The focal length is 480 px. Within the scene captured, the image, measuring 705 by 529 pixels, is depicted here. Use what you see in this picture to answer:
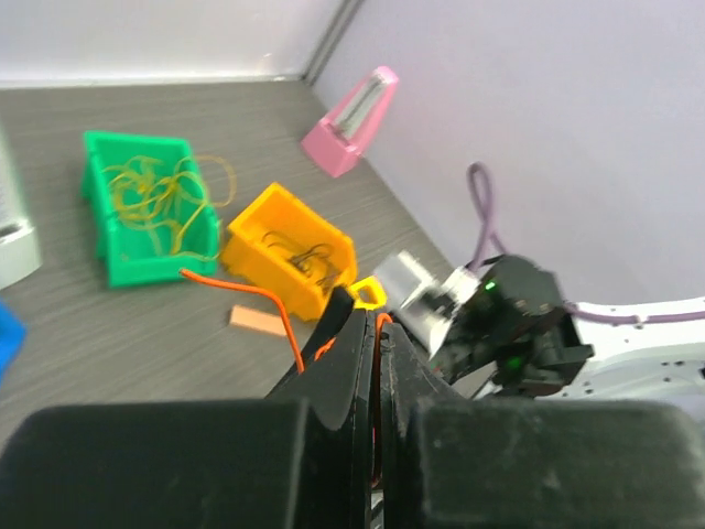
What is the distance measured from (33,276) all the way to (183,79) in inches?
17.46

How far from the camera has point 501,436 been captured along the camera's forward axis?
32mm

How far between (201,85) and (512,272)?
68.8 cm

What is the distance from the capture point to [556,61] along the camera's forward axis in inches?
29.29

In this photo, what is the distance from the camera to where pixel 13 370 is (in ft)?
1.55

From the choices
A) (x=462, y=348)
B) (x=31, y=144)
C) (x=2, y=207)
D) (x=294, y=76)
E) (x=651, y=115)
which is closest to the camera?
(x=462, y=348)

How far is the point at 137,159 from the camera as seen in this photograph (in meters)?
0.62

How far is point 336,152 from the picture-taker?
0.86m

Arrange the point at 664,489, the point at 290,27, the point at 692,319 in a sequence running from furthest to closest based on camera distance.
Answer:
the point at 290,27 > the point at 692,319 > the point at 664,489

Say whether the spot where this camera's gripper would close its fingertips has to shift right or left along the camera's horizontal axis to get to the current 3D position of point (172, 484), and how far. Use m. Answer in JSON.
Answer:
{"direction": "left", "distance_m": 0.019}

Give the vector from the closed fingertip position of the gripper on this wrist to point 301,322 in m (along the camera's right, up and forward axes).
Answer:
(-0.078, -0.062, 0.523)

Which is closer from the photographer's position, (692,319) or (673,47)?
(692,319)

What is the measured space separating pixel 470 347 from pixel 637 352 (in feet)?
0.54

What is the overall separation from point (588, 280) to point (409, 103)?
48.0 centimetres

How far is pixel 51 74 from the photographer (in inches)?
27.11

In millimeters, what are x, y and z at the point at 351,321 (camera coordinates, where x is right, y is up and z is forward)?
(0, -16, 133)

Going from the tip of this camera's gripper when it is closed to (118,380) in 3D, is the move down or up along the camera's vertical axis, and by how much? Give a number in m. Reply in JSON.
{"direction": "down", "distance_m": 0.103}

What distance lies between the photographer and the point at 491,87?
825mm

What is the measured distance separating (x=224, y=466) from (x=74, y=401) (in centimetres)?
53.6

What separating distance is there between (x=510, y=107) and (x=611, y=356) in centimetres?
53.9

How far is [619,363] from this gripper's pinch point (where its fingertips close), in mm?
379

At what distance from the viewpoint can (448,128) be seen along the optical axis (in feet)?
2.95

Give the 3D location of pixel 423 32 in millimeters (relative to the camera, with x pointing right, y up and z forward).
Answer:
(133, 431, 874)

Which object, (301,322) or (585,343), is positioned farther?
(301,322)

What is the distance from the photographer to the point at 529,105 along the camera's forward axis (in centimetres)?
79.3

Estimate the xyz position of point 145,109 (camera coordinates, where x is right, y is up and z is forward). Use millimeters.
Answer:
(-313, 236, 747)

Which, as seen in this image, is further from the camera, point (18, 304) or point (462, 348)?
point (18, 304)
